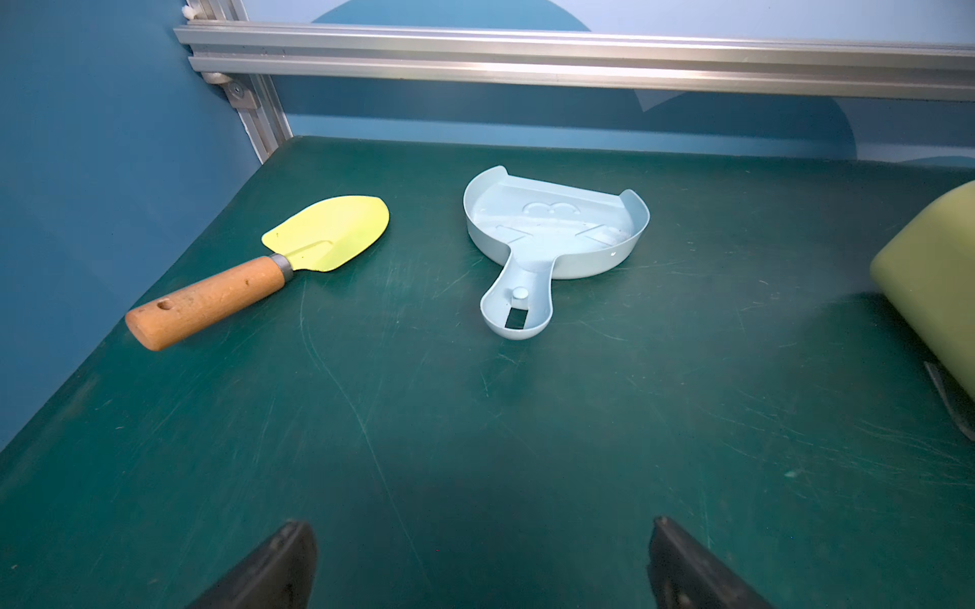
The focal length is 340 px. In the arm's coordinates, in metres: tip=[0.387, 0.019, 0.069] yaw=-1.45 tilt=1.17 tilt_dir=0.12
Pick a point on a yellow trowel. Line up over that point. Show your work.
Yellow trowel: pixel (327, 232)
Spot straight below the gripper: (483, 545)
Offset right in the picture ≈ -0.124 m
Offset up in the picture ≈ 0.200 m
Picture right, in the arm's axes = (cos(yaw), sin(yaw)) = (cos(-1.45), sin(-1.45)) = (0.121, -0.993)
Picture up, in the arm's axes = (-sin(yaw), cos(yaw)) = (0.993, 0.121)
Move = offset right · picture right + offset up · picture up = -0.124 · (0.121, -0.993) + 0.200 · (0.993, 0.121) = (0.184, 0.147) m
Goal = tip + move = (0.387, 0.019) + (0.184, 0.147) = (0.571, 0.166) m
Length of the move = √(0.184² + 0.147²) = 0.236 m
Lined up before moving (within 0.02 m)? 0.236 ≥ 0.02, so no
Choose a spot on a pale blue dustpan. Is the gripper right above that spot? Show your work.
Pale blue dustpan: pixel (553, 227)
Spot straight below the gripper: (483, 545)
Offset right in the picture ≈ 0.059 m
Offset up in the picture ≈ 0.211 m
Picture right, in the arm's axes = (cos(yaw), sin(yaw)) = (cos(-1.45), sin(-1.45)) = (0.121, -0.993)
Picture up, in the arm's axes = (-sin(yaw), cos(yaw)) = (0.993, 0.121)
Move = offset right · picture right + offset up · picture up = 0.059 · (0.121, -0.993) + 0.211 · (0.993, 0.121) = (0.217, -0.033) m
Goal = tip + move = (0.387, 0.019) + (0.217, -0.033) = (0.604, -0.014) m
Length of the move = √(0.217² + (-0.033)²) = 0.219 m
Lined up (within 0.02 m)? 0.219 ≥ 0.02, so no
